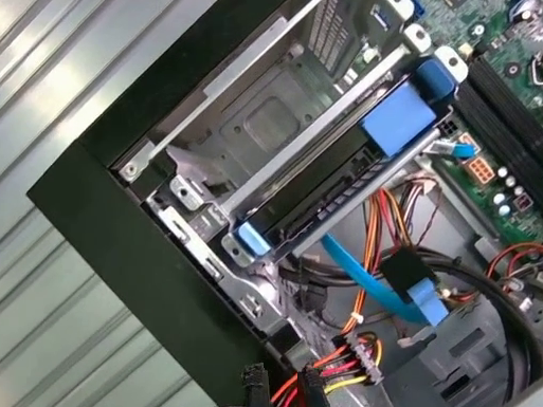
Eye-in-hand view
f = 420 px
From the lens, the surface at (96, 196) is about 17.7 cm away.
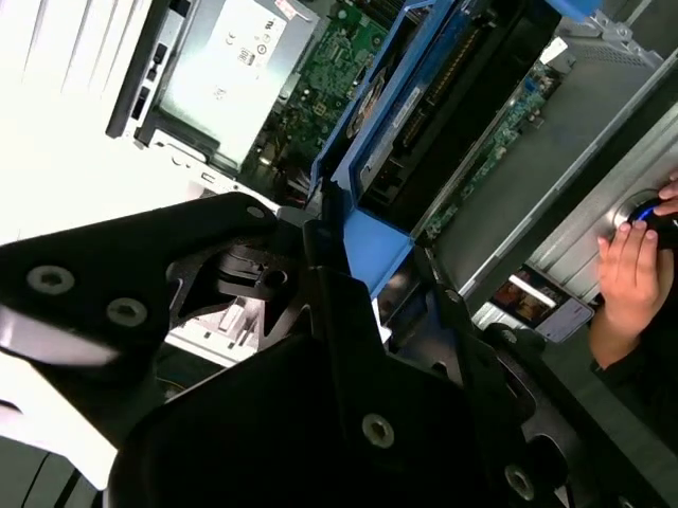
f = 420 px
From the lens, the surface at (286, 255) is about 10.9 cm away.
